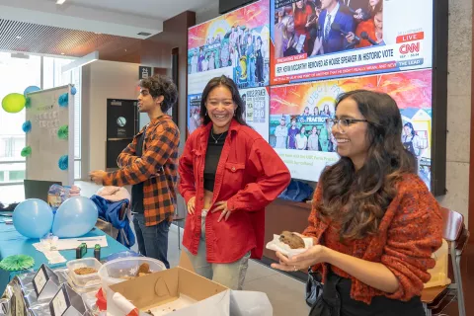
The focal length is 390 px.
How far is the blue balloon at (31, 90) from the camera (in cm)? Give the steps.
Endpoints: (23, 93), (39, 87)
Physical size ≈ 18.5 cm
Apparent size = √((39 - 23)² + (93 - 87)²) = 17 px
Distance from the camera = focal length · physical size / apparent size = 390 · 18.5 / 17 = 424.4 cm
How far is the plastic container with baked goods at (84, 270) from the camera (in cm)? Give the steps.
Endpoints: (66, 264), (101, 264)
Physical size ≈ 13.1 cm
Apparent size = 101 - 66 = 35 px
Distance from the camera = focal length · physical size / apparent size = 390 · 13.1 / 35 = 146.0 cm
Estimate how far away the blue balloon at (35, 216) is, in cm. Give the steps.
Endpoints: (12, 217), (53, 217)
Physical size ≈ 21.3 cm
Apparent size = 53 - 12 = 41 px
Distance from the camera = focal length · physical size / apparent size = 390 · 21.3 / 41 = 202.6 cm
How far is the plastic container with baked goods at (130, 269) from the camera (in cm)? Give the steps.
Endpoints: (100, 281), (161, 261)
Physical size ≈ 22.5 cm
Apparent size = √((161 - 100)² + (281 - 261)²) = 64 px
Distance from the camera = focal length · physical size / apparent size = 390 · 22.5 / 64 = 137.1 cm
